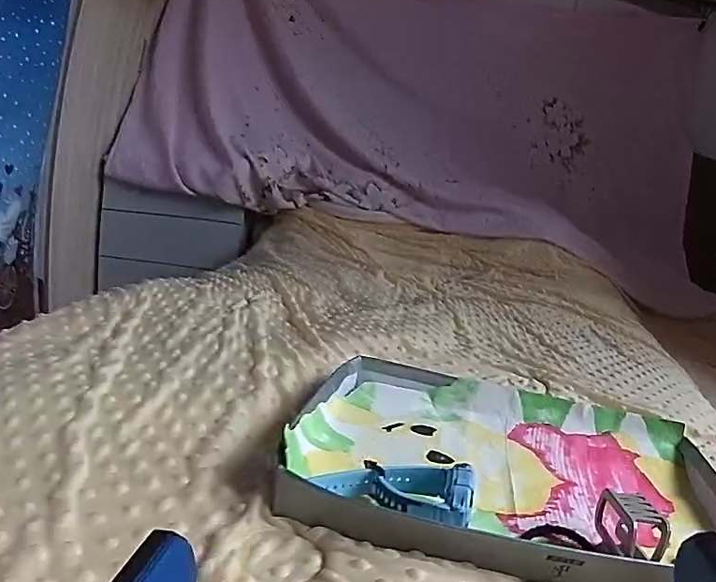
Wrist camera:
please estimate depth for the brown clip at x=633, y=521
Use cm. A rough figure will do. About 30 cm.
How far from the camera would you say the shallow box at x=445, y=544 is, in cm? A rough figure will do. About 31 cm.
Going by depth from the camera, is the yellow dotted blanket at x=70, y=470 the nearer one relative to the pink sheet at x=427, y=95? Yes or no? Yes.
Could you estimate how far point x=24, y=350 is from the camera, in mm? About 462 mm.
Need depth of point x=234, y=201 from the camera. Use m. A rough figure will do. About 1.41 m.
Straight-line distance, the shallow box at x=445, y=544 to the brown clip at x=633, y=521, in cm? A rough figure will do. About 12 cm.
